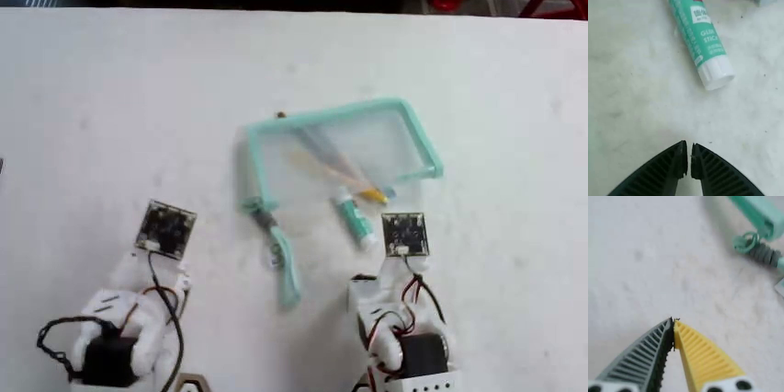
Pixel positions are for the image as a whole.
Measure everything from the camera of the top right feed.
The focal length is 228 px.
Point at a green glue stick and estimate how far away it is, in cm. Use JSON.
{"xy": [701, 40], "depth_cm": 14.9}
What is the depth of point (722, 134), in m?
0.158
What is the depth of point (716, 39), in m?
0.151
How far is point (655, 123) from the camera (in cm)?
16.0
